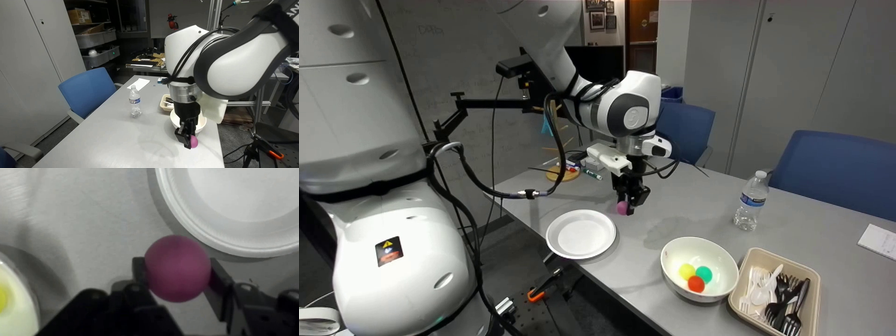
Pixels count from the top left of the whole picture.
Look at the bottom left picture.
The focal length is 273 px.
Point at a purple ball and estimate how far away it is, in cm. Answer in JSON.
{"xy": [177, 269], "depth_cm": 14.6}
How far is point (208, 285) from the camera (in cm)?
15.6
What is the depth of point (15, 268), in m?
0.264
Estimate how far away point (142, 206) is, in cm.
31.3
